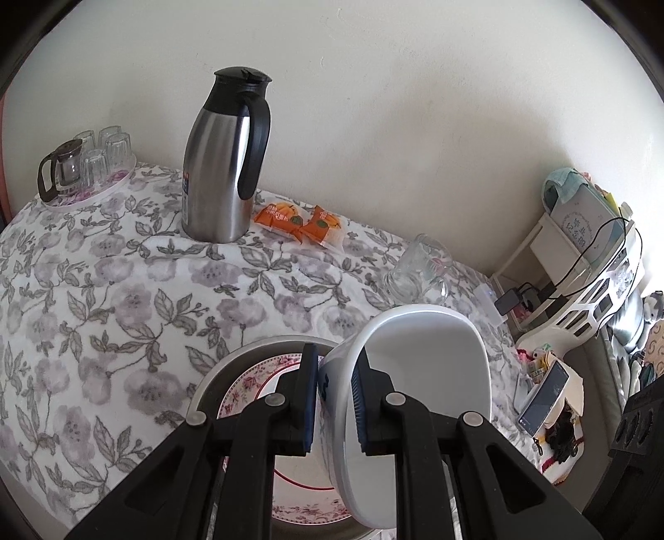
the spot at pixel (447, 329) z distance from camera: 142 mm
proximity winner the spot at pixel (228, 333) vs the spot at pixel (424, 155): the spot at pixel (228, 333)
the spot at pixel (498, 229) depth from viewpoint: 613 mm
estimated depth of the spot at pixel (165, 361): 245 mm
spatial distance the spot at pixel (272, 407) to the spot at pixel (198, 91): 607 mm
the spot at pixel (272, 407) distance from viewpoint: 76 mm
